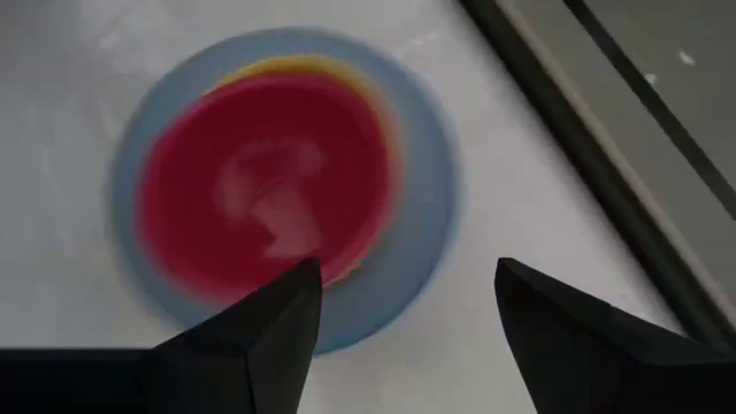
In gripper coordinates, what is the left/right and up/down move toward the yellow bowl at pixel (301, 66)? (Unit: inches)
1.8 in to the left and 2.2 in up.
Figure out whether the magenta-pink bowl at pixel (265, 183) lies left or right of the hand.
Left.
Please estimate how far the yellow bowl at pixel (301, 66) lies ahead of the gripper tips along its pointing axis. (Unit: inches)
Approximately 4.1 in.
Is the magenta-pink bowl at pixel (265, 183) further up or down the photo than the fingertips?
Up.
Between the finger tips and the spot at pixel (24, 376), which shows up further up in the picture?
The finger tips.
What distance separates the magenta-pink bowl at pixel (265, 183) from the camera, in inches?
Approximately 7.3 in.
